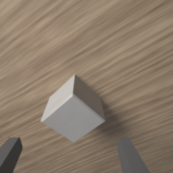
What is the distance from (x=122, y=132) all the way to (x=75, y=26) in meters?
0.145

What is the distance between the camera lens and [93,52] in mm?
123

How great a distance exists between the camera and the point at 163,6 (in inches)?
4.21

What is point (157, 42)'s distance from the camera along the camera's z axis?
0.396 ft

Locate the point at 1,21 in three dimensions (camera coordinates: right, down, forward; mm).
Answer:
(-72, -55, 108)

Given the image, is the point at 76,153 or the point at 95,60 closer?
the point at 95,60

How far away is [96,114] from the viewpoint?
10.9 cm

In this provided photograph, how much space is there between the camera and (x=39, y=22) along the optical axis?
4.31 inches

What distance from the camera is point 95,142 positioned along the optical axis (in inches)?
7.26

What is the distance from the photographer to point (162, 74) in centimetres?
13.7

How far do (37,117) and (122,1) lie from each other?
15.0 centimetres

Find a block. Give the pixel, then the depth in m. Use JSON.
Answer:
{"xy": [74, 110], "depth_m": 0.105}

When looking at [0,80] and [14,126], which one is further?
[14,126]

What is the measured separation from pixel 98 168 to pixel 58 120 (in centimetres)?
15.8

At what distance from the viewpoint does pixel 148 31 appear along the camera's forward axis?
4.56 inches

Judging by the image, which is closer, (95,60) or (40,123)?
(95,60)

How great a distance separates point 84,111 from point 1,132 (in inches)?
5.25

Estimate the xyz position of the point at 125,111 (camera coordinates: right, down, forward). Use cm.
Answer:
(4.9, 3.1, 15.9)
